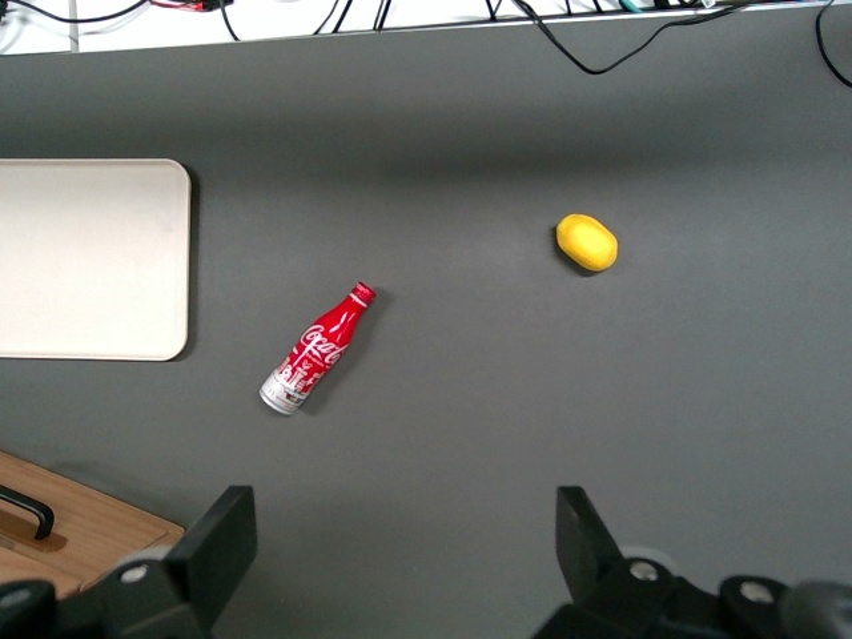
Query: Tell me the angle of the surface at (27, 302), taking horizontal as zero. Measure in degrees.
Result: 0
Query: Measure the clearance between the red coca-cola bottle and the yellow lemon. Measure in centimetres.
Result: 24.3
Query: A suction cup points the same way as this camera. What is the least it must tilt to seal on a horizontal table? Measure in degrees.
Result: 3
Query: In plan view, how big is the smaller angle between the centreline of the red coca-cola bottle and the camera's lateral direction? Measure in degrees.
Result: 50
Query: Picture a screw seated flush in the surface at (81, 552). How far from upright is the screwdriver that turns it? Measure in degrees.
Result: 89
